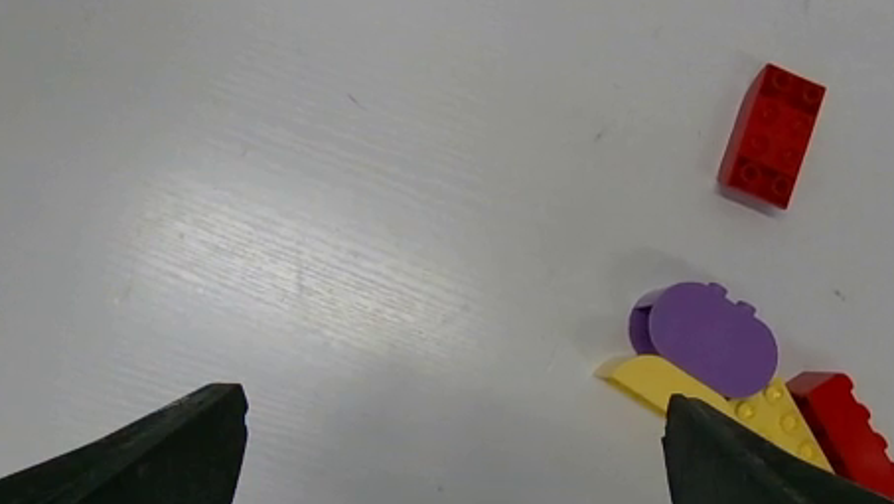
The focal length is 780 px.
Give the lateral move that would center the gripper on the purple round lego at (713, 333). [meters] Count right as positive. 0.107
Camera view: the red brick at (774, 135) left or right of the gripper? right
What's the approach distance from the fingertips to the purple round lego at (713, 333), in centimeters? 13.3
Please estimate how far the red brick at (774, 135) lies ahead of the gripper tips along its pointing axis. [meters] 0.218
